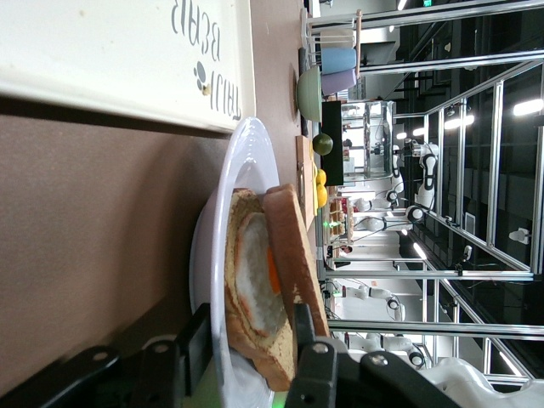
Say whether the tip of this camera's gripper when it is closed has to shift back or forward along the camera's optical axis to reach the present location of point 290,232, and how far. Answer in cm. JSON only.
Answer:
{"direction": "forward", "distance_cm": 5.0}

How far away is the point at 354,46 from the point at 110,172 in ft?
3.553

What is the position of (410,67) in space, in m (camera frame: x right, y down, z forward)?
(0.702, -0.727, 1.697)

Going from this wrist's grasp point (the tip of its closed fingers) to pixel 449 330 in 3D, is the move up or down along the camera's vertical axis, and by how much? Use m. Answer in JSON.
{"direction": "down", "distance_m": 0.409}

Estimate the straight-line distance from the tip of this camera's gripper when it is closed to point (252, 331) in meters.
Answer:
0.064

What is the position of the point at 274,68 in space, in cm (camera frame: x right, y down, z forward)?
(0.0, -22.2, 52.4)

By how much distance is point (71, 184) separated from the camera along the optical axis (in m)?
0.113

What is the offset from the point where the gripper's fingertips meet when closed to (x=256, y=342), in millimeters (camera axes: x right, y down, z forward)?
(-2, 31, 62)

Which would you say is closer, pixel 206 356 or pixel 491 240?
pixel 206 356

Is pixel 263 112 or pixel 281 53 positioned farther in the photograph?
pixel 281 53

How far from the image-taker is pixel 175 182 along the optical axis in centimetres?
18.7

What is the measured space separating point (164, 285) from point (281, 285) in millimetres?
77

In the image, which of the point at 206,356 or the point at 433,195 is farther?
the point at 433,195

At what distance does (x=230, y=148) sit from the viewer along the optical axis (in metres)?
0.189

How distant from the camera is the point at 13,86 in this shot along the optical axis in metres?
0.087

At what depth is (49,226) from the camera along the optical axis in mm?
104

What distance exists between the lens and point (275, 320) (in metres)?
0.249

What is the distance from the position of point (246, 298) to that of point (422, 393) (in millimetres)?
140

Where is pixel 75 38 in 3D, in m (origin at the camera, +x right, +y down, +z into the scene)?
(-0.070, -0.059, 0.114)

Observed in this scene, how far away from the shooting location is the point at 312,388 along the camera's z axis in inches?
3.48

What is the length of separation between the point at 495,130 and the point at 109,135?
2594 millimetres

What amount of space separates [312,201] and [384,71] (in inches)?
45.37

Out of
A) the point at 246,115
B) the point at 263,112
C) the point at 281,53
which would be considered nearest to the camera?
the point at 246,115

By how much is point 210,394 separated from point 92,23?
197 mm

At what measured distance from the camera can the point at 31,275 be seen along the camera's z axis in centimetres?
9.7

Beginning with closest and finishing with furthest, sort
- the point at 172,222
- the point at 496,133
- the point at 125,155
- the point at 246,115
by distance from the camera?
the point at 125,155 < the point at 172,222 < the point at 246,115 < the point at 496,133

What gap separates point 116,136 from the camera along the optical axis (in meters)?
0.138
